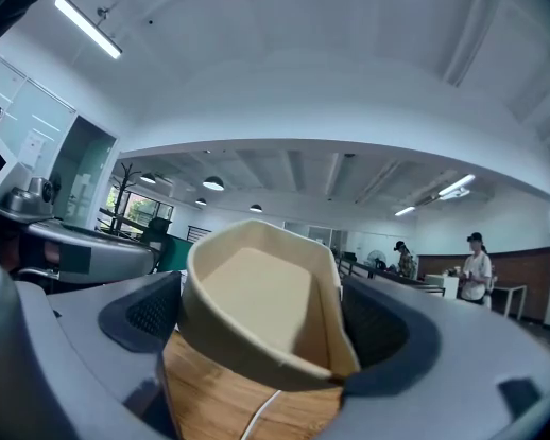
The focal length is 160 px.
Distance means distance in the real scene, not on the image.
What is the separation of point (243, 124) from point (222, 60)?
4.860ft

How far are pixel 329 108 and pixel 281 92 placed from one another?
2.034 ft

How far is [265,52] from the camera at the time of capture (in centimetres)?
158.9

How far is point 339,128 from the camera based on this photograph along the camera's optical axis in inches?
52.08

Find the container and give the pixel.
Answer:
(255,297)

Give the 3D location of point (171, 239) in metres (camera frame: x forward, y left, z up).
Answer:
(1.432, 1.028, -0.213)

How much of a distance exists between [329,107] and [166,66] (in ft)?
9.291

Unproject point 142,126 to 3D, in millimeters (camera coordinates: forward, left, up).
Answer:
(2133, 2470, 1714)

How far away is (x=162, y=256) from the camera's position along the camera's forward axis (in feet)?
4.574

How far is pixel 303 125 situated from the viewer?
55.35 inches

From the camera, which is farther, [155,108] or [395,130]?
[155,108]

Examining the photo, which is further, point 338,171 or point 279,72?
point 338,171

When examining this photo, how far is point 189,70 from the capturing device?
1.815m

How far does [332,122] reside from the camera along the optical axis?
4.427ft

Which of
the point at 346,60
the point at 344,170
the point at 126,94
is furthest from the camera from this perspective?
the point at 344,170

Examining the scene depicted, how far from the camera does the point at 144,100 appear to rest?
2.190m

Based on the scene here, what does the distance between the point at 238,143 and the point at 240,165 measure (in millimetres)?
3718

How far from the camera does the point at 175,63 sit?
1.630 m
